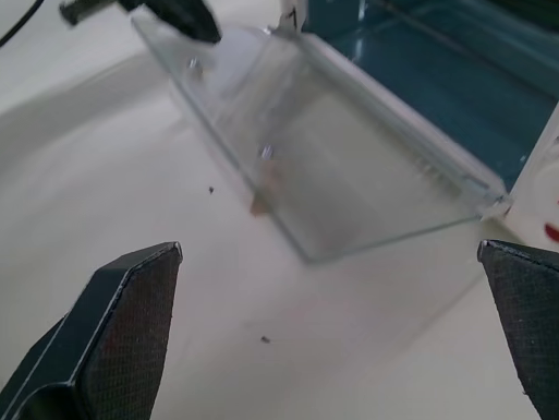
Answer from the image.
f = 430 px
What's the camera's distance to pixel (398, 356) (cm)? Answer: 22.7 cm
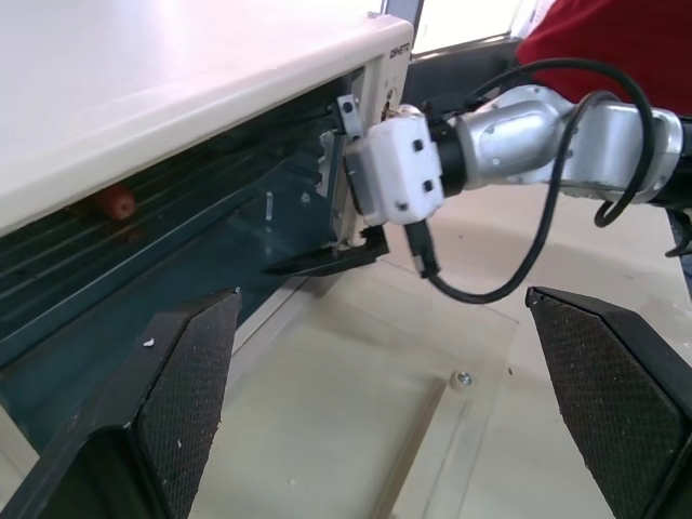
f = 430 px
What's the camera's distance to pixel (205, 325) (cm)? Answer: 8.3 cm
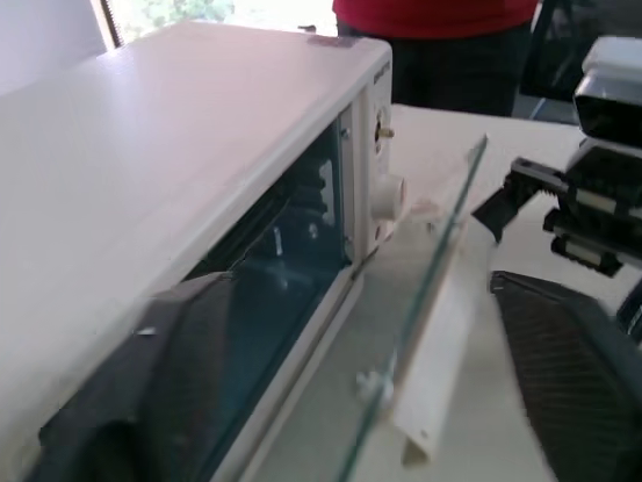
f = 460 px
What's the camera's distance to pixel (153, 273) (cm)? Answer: 14.7 cm
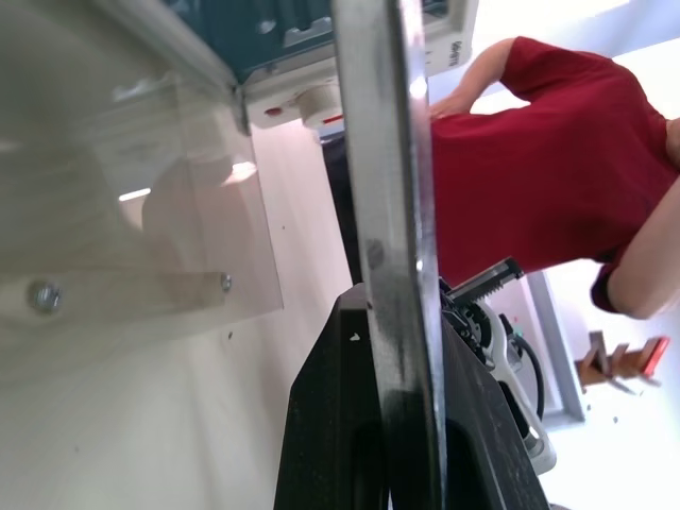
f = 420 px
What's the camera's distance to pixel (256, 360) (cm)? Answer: 28.7 cm
